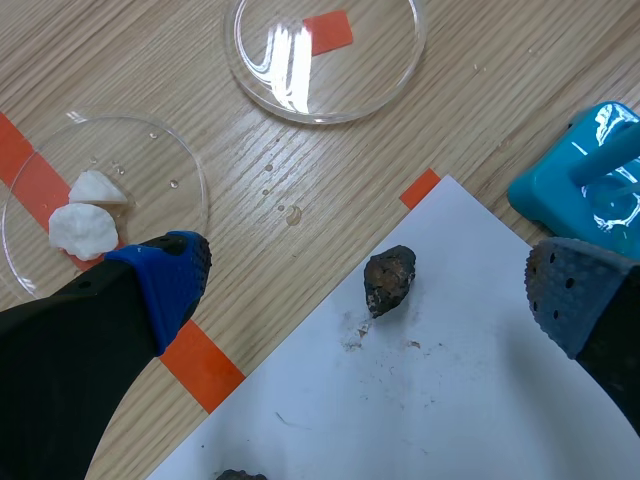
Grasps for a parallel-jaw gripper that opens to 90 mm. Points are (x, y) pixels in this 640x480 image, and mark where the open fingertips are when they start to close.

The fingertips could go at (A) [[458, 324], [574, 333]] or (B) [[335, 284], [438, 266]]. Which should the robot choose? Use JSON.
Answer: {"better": "B", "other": "misses"}

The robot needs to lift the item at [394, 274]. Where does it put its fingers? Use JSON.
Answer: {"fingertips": [[335, 283], [439, 281]]}

